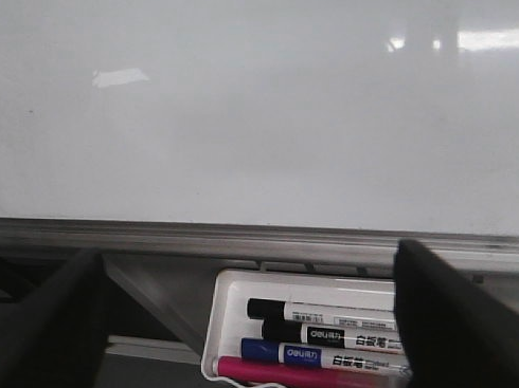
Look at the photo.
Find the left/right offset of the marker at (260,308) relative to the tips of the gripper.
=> 1.2 cm to the right or so.
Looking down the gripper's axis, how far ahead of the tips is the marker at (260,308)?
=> The marker at (260,308): 24.6 cm.
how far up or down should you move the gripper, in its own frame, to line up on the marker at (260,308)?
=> It's 20.2 cm down in the gripper's frame.
